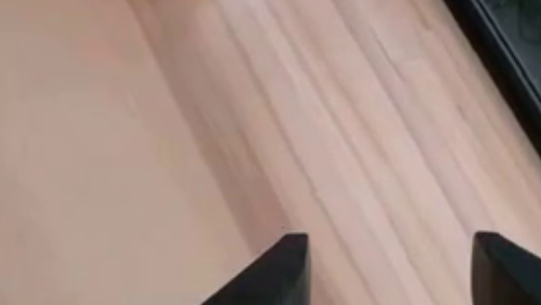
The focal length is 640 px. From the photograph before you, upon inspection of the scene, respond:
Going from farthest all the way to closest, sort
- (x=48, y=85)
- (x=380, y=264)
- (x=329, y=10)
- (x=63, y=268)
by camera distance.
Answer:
(x=329, y=10)
(x=380, y=264)
(x=48, y=85)
(x=63, y=268)

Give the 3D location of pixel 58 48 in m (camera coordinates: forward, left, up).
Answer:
(0.267, 0.085, 0.042)

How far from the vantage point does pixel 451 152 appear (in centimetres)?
39.0

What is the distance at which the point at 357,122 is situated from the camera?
1.155ft

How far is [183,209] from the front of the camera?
0.865ft

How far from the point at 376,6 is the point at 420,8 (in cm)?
5.0

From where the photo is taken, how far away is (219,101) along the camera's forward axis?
303 millimetres

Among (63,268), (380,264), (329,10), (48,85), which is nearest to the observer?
(63,268)

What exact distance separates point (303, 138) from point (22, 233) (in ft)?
0.47

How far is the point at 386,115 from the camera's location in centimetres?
37.2

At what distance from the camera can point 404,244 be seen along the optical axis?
0.33 m

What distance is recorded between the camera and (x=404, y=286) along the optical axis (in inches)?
12.32

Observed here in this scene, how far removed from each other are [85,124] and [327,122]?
130mm

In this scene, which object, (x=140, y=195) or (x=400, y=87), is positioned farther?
(x=400, y=87)

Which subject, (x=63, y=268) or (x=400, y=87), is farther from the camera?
(x=400, y=87)

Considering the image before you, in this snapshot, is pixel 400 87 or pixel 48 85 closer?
pixel 48 85

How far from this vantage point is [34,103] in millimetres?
250

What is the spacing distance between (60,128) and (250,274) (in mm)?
180

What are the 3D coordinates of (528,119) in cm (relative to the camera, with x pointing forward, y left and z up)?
(46.0, -19.3, 2.5)

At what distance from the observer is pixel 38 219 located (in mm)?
230

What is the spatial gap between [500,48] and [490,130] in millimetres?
72

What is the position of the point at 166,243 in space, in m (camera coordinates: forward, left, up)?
(0.252, 0.039, -0.035)

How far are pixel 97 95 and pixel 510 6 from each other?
105.01 inches
